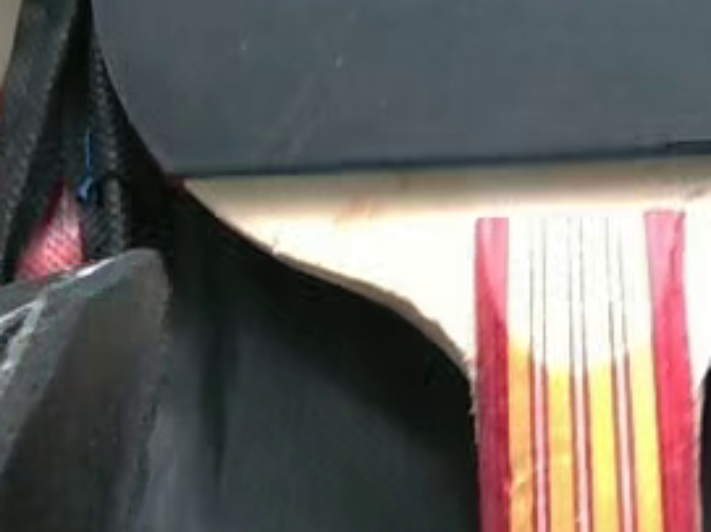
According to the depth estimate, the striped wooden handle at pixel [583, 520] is 11.5cm from the camera.
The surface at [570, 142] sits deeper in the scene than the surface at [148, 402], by 3.8cm.
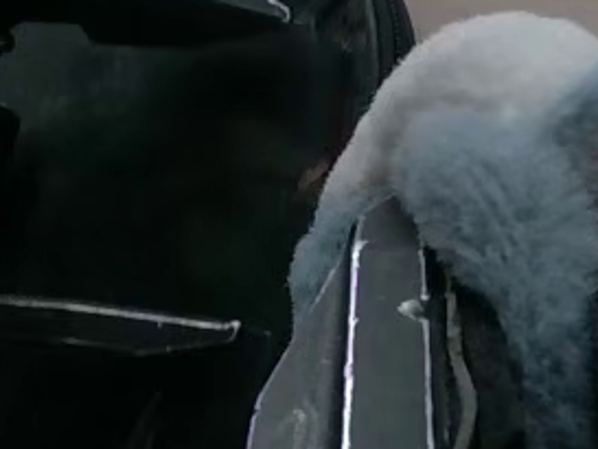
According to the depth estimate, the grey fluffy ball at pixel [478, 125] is 8.1cm from the camera.
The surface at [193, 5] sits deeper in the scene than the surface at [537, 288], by 11.5cm.
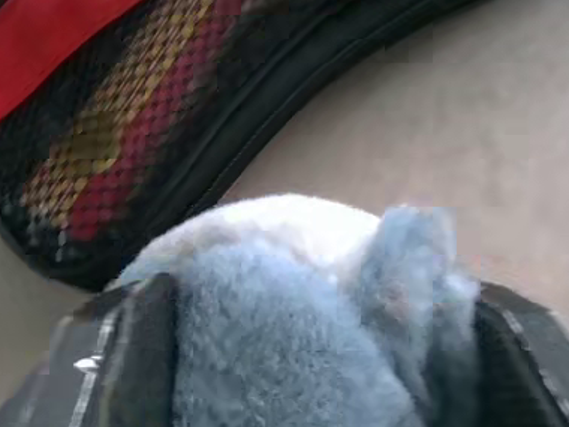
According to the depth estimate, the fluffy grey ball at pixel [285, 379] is 7.8cm from the camera.
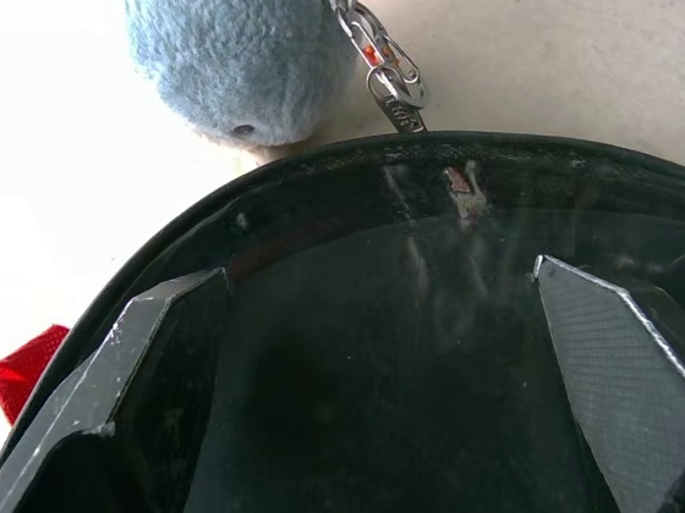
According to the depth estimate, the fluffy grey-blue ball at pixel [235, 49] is 10.4cm from the camera.
